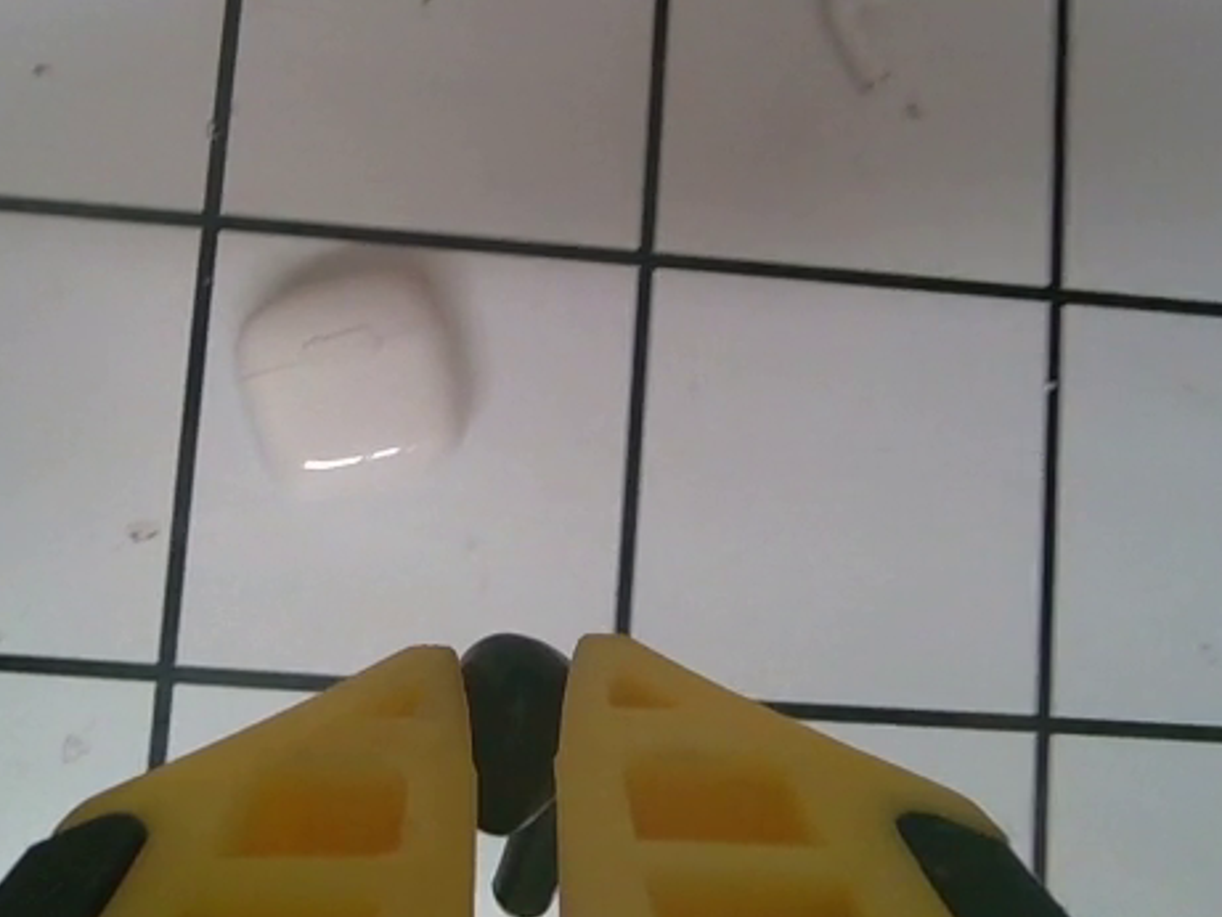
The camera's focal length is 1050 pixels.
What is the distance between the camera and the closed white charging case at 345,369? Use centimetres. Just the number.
22.1

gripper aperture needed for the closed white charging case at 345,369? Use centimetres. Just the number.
4.7

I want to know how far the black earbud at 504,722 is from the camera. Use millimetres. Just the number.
89

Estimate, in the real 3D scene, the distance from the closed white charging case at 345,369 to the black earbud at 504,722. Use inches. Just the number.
5.4

